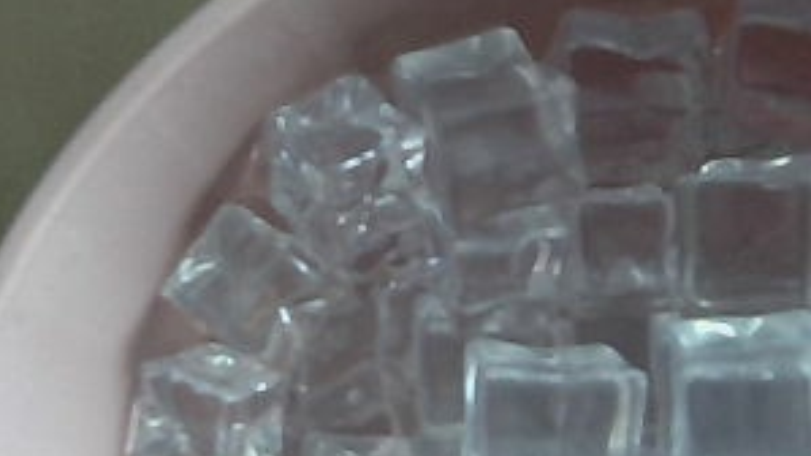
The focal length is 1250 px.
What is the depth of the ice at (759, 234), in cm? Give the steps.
Real span ≈ 2.3 cm
Endpoints: (755, 161), (765, 310)
Apparent span = √((765 − 755)² + (310 − 161)²) = 149 px
Distance = focal length × real span / apparent span = 1250 × 2.3 / 149 = 19.3 cm
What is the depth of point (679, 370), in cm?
18.3
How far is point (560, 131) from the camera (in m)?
0.193
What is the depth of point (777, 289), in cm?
18.9
